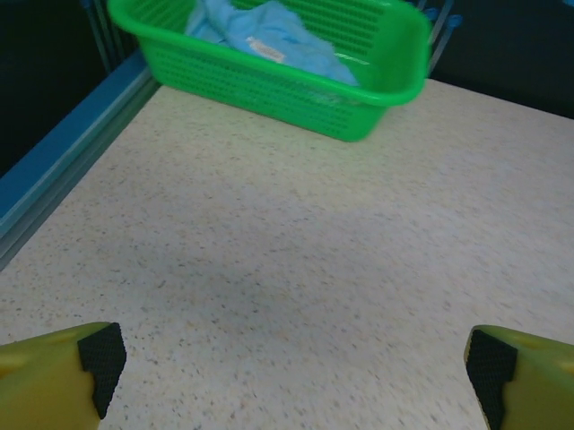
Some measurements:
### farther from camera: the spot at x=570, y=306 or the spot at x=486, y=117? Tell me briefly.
My answer is the spot at x=486, y=117.

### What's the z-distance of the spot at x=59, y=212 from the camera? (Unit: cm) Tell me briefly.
Roughly 33 centimetres from the viewpoint.

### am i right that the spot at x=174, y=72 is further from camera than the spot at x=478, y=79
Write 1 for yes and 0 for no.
0

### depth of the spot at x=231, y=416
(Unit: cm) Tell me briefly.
Somewhere near 26 centimetres.

